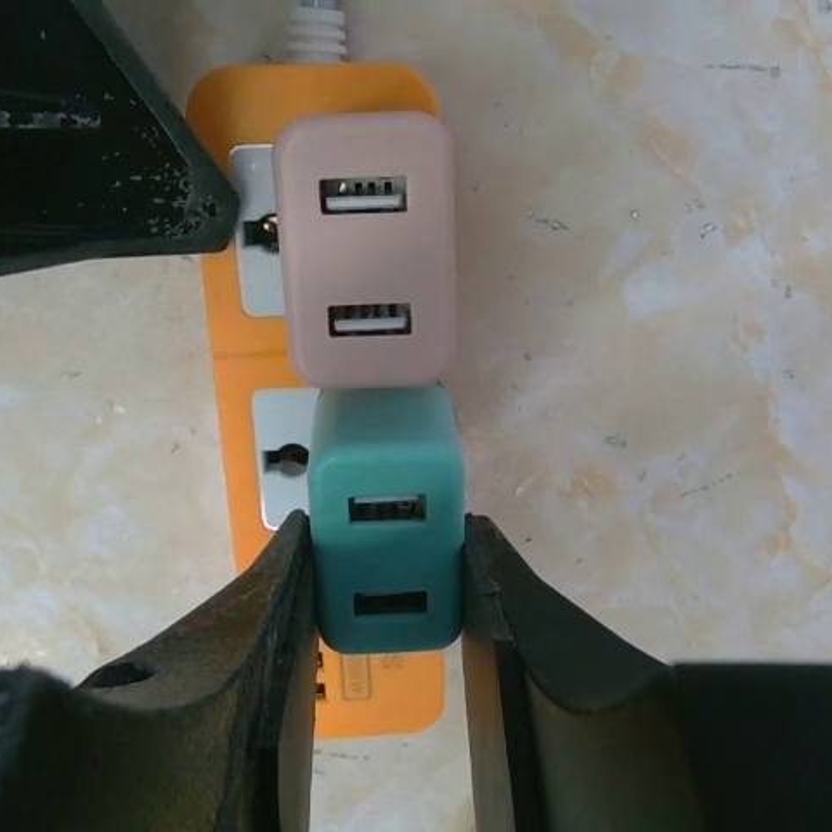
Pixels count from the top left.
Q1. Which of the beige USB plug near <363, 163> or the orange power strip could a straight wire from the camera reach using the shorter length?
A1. the beige USB plug

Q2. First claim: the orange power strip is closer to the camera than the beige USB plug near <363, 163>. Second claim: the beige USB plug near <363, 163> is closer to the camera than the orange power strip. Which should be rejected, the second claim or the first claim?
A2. the first claim

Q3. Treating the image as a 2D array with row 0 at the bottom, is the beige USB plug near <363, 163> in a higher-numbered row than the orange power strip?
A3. yes

